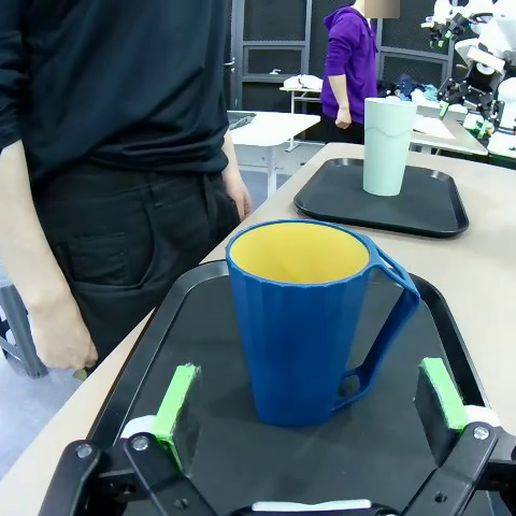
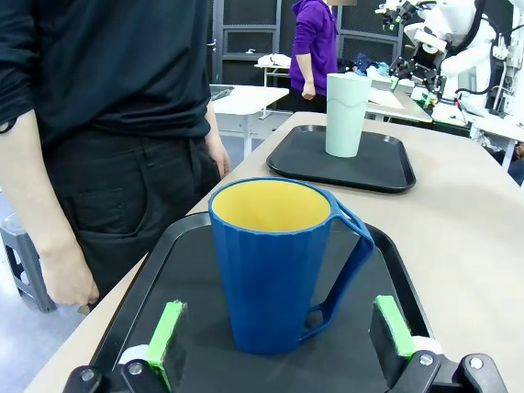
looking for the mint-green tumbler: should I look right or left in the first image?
right

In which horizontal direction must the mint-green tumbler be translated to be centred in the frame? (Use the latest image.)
left

